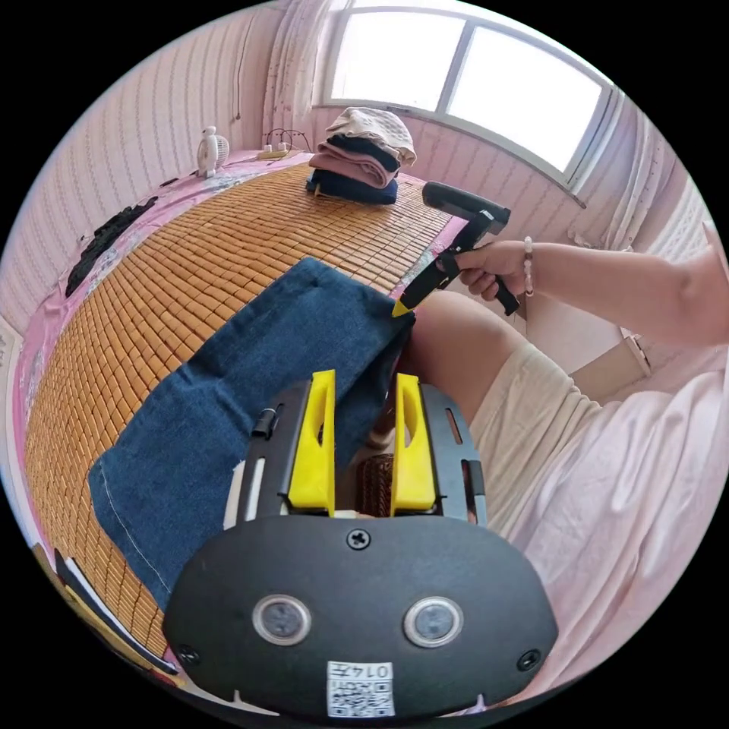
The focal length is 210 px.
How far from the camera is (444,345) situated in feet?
1.06

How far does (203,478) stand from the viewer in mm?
198

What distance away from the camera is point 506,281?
24.0 cm

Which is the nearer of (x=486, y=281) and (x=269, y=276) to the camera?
(x=486, y=281)

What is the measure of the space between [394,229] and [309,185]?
36.9 cm

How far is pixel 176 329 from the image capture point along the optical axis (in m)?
0.29

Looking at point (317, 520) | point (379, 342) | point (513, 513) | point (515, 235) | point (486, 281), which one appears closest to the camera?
point (317, 520)

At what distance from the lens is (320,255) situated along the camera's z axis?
419mm

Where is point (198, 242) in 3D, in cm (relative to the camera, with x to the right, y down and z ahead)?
(-45.3, -35.0, 40.5)

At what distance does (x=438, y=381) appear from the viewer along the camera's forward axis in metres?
0.32

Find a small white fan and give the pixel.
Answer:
(211,150)

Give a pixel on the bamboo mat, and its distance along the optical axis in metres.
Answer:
(190, 265), 0.369 metres

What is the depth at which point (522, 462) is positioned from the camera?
7.16 inches

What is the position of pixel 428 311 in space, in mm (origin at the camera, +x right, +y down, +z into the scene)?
(114, -110, 372)

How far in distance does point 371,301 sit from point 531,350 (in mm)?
263

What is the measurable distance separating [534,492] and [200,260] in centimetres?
73.2

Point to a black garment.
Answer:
(106,235)

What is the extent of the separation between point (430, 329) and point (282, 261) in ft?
1.10

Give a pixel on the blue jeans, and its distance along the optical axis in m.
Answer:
(250,380), 0.268 m

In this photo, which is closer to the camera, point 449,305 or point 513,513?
point 513,513

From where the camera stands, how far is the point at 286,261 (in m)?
0.40
